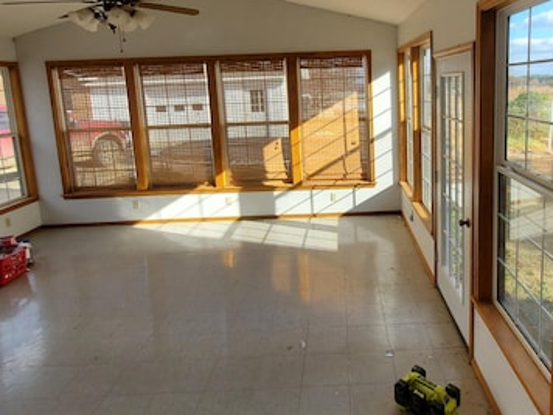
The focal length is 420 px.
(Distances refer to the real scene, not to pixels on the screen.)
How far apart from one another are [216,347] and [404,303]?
1454mm

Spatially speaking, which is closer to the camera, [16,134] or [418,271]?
[418,271]

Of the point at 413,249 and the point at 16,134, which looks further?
the point at 16,134

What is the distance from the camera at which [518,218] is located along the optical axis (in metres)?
1.94

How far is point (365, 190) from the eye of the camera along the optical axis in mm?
5448

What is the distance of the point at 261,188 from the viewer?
5.67 meters

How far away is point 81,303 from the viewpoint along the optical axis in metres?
4.12

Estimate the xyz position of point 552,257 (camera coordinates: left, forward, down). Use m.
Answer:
(-1.15, 1.61, 0.21)

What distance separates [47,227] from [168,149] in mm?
1961

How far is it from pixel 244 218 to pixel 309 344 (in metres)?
2.96

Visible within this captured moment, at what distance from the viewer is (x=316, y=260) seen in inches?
173

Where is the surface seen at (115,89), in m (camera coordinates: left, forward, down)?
(2.03, 5.67, -1.58)

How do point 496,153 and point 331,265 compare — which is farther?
point 331,265

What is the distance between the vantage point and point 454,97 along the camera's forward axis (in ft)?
8.66

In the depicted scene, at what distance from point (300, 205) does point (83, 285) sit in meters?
2.55

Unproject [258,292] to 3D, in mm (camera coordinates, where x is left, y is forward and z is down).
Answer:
(112, 3884, 715)

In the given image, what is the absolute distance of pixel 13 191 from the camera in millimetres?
6081

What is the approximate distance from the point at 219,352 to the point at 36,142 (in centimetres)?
445

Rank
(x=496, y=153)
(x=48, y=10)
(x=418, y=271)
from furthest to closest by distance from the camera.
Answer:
(x=48, y=10), (x=418, y=271), (x=496, y=153)

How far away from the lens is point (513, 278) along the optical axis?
210 centimetres

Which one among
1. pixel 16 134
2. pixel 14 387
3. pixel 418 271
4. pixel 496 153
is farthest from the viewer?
pixel 16 134

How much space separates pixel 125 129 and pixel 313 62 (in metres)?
2.63

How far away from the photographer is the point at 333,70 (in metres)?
5.08
